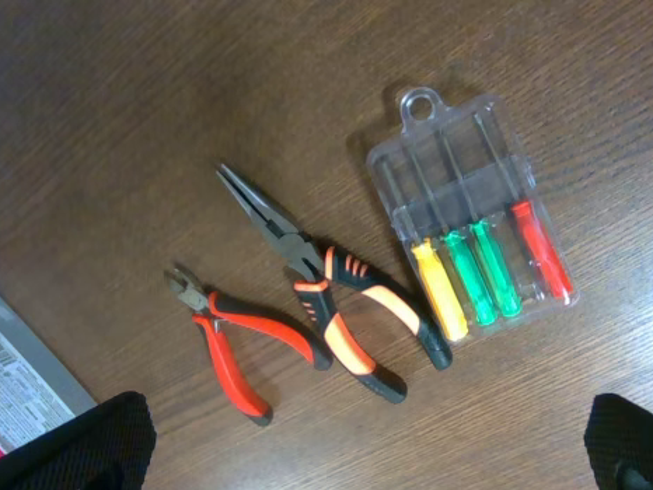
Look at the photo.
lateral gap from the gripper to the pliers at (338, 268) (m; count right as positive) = -0.017
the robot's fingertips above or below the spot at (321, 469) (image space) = above
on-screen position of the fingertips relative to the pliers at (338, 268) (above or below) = below
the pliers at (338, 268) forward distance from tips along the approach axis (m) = 0.149
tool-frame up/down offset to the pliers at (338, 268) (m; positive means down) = 0.040
